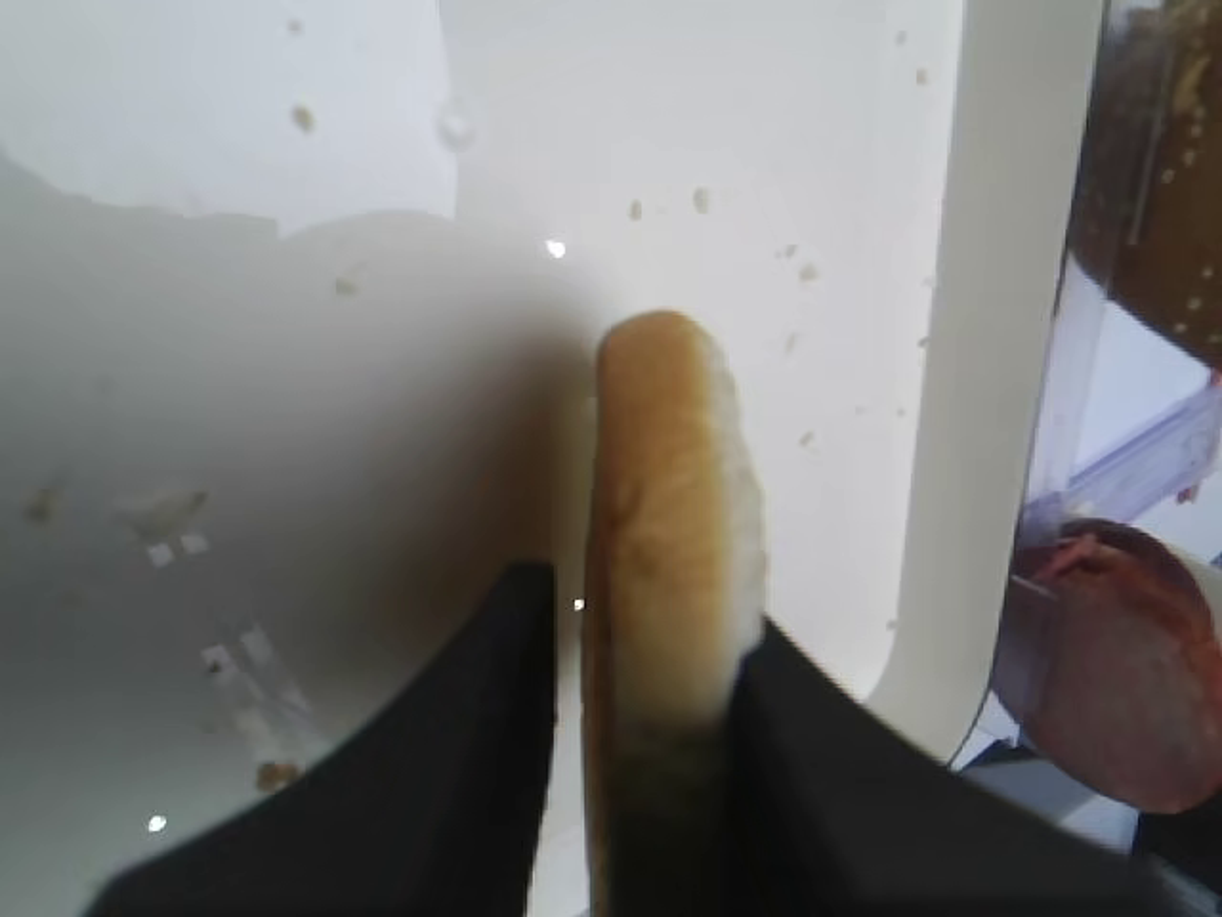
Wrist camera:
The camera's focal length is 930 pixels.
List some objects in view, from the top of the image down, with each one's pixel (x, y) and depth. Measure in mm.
1. white tray: [279, 283], 119 mm
2. pink meat slice: [1129, 698], 230 mm

